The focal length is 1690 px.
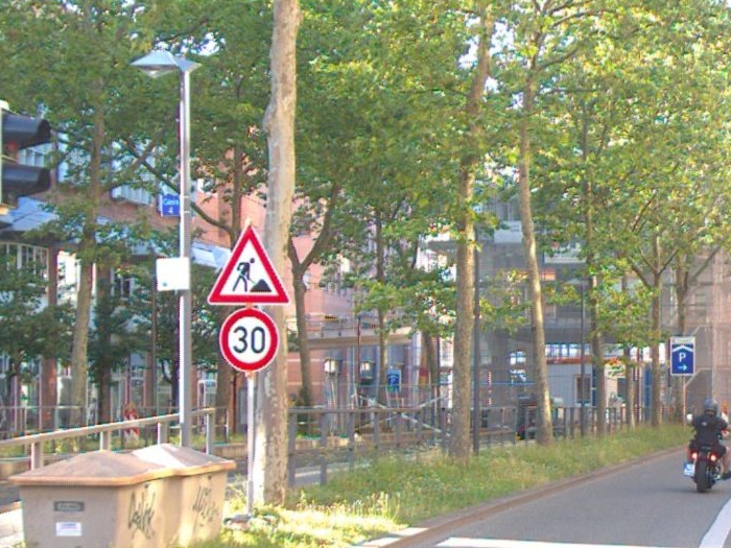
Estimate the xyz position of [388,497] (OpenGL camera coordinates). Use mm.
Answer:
(305, -2841, -22545)

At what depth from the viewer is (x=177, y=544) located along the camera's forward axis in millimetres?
14617

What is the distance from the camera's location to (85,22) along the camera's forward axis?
4515 cm

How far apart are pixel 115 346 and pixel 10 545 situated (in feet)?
208

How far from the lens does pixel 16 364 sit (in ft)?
202

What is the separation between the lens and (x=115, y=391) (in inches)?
3106

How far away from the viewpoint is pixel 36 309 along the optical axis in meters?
59.6

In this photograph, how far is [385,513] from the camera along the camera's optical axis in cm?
2030

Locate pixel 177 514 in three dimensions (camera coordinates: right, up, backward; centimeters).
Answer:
(-161, -197, -1466)

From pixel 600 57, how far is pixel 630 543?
2568 cm

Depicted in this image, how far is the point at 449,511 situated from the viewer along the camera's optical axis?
21.2 meters

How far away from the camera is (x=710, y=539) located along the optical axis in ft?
62.1

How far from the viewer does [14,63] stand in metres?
42.3

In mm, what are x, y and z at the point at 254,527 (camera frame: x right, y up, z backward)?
(-1043, -2288, -16054)
